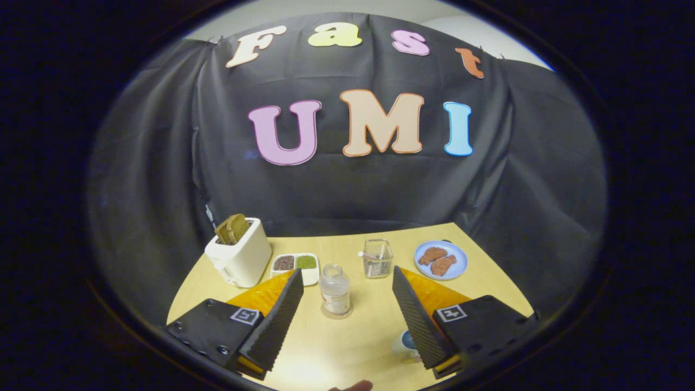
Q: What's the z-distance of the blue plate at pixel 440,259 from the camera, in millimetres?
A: 510 millimetres
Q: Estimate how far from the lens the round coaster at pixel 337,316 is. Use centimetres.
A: 35.0 centimetres
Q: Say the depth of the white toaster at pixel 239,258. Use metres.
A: 0.364 metres
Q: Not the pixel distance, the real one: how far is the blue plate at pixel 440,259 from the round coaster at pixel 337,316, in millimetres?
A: 380 millimetres
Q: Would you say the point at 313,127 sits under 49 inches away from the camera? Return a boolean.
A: true
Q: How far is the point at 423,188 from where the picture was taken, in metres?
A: 0.773 metres
